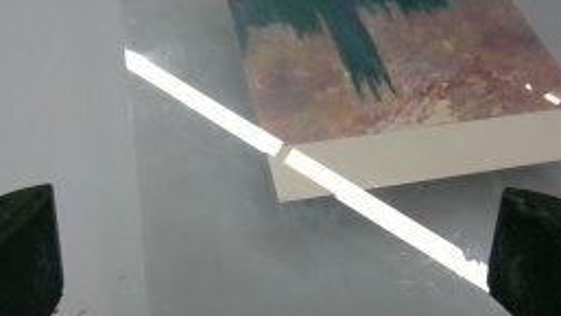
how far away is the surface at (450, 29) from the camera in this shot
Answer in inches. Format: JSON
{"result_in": 8.6}
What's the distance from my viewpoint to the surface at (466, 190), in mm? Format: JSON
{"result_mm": 199}
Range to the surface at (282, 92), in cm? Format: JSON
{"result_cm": 19.3}
